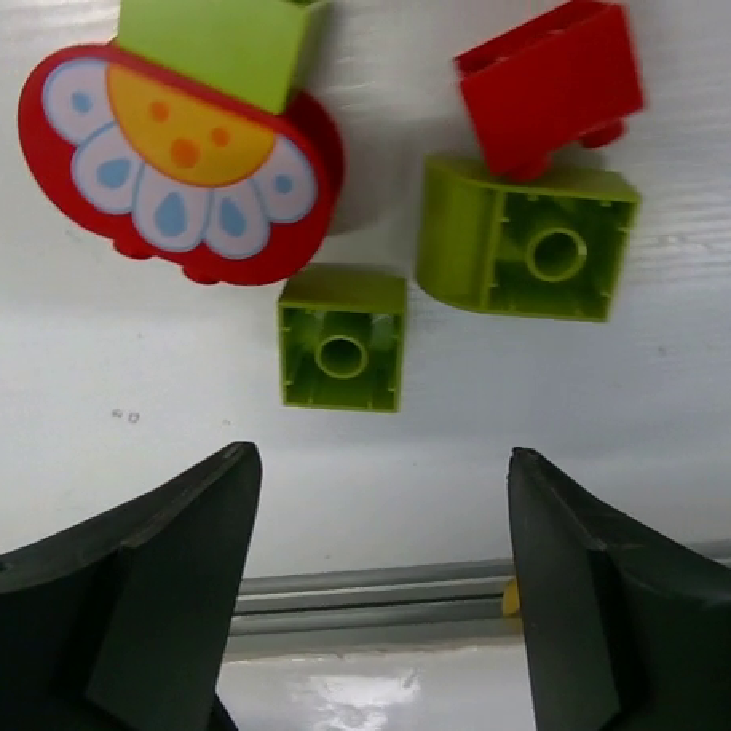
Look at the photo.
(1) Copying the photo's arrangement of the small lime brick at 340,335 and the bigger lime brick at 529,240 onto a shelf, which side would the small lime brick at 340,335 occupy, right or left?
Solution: left
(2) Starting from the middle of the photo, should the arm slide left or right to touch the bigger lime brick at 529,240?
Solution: right
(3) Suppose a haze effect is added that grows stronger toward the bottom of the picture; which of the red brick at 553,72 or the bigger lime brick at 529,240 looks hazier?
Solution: the bigger lime brick
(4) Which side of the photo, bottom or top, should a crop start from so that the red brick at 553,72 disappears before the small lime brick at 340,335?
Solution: top
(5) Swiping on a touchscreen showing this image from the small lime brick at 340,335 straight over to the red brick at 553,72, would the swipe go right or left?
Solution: right
